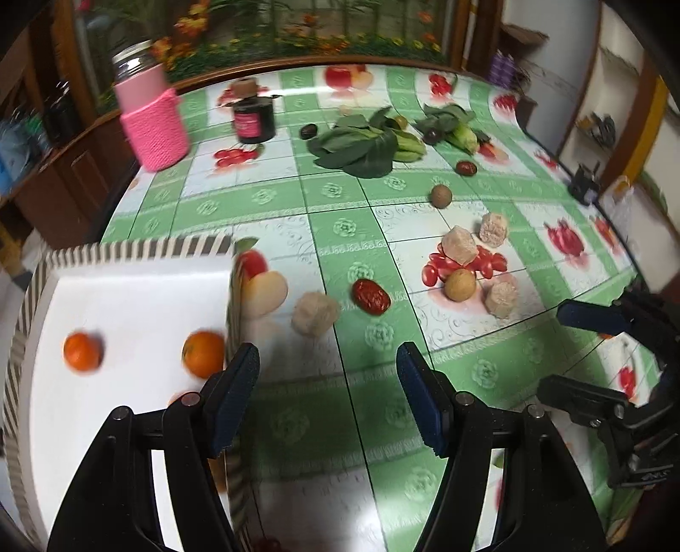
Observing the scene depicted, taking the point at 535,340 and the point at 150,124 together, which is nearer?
the point at 535,340

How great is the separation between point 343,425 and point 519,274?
0.666ft

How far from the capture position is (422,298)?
0.605ft

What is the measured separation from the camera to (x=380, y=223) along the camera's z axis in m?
0.224

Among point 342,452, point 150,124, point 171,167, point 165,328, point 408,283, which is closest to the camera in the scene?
point 342,452

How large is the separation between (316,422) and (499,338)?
14.5 cm

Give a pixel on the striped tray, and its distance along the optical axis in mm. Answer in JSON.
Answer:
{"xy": [128, 251], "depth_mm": 160}

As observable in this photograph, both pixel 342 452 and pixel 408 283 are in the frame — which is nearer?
pixel 342 452

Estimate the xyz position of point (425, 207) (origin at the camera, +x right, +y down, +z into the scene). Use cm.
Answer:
(9.7, -7.0, 23.9)

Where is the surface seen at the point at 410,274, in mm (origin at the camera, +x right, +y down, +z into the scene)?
(64, -4, 196)

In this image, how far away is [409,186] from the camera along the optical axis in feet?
0.841

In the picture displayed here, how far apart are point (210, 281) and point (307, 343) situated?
3.43 inches

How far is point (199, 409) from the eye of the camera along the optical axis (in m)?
0.069

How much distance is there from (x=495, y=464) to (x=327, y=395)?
0.127m

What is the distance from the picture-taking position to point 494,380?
0.148 metres

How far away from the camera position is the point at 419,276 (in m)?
0.195

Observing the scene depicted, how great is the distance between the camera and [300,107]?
0.376 m

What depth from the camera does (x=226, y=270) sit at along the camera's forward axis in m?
0.186
